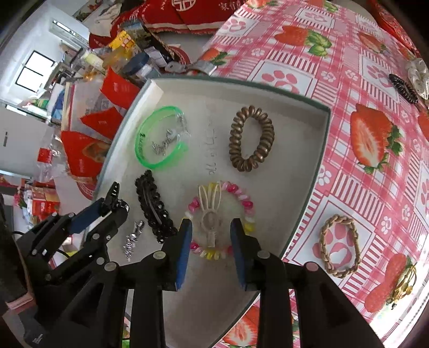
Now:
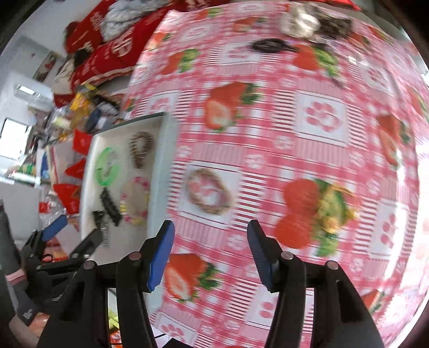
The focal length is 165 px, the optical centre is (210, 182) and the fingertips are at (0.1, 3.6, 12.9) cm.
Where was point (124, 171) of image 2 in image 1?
[199, 159]
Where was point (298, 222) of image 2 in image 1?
[383, 291]
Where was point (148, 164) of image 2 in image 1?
[260, 170]
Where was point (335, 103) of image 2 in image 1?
out of view
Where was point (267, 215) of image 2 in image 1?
[371, 282]
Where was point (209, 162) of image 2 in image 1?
[350, 208]
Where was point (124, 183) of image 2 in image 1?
[197, 182]
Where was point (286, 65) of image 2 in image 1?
[415, 123]
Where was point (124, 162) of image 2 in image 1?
[202, 144]
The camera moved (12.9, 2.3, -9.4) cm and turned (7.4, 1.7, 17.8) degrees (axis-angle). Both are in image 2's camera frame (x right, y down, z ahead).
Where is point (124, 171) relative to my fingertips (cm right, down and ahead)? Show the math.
In image 1: (199, 159)
Lens distortion: too large to triangulate
Depth ≈ 25.6 cm
Right of the camera ≈ -14.8 cm
Down from the camera ≈ -2.0 cm
Offset = (right, down, depth) − fingertips = (-14.8, -2.0, 25.6) − (0.1, 3.6, 12.9) = (-14.9, -5.6, 12.7) cm
Between the fingers? no
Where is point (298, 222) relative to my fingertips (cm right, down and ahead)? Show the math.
In image 1: (383, 291)
Lens distortion: too large to triangulate
Depth ≈ 15.5 cm
Right of the camera ≈ 9.5 cm
Down from the camera ≈ 4.3 cm
Offset = (right, down, depth) − fingertips = (9.5, 4.3, 15.5) − (0.1, 3.6, 12.9) = (9.4, 0.7, 2.6) cm
Between the fingers? no
